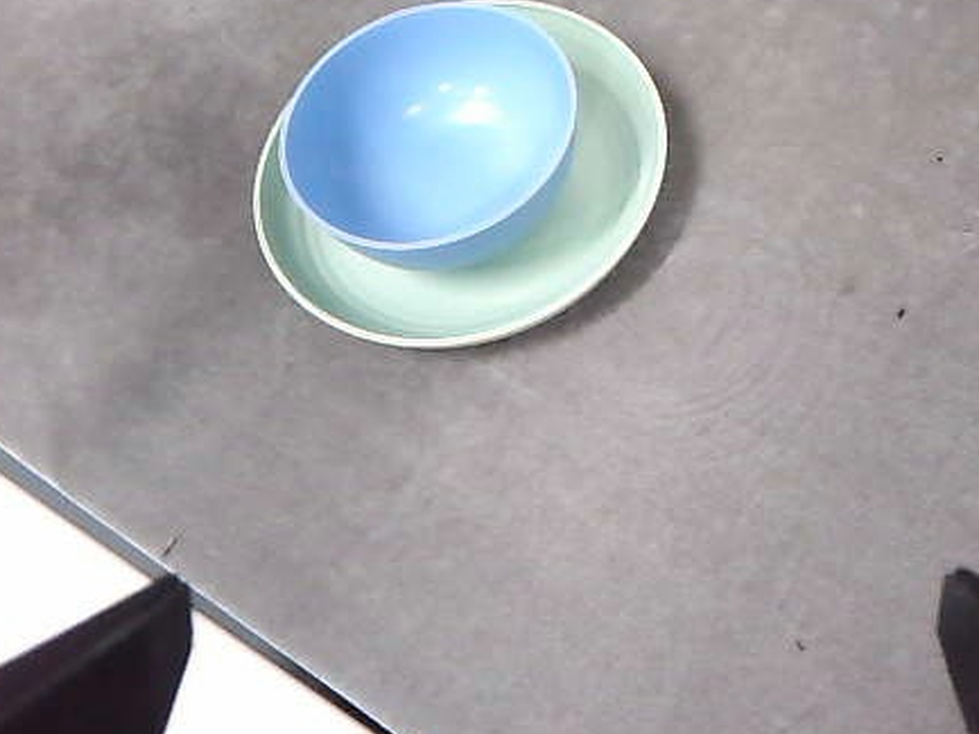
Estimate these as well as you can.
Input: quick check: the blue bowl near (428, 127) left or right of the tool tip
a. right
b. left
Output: b
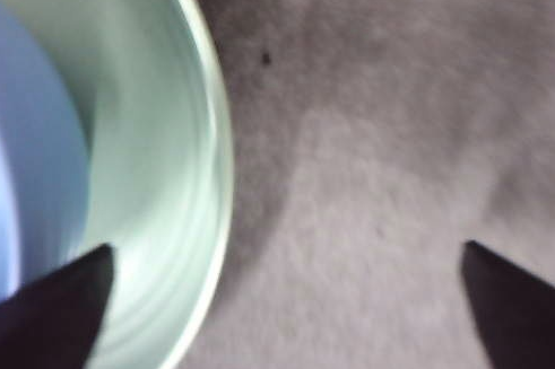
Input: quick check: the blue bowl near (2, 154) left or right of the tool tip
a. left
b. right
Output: a
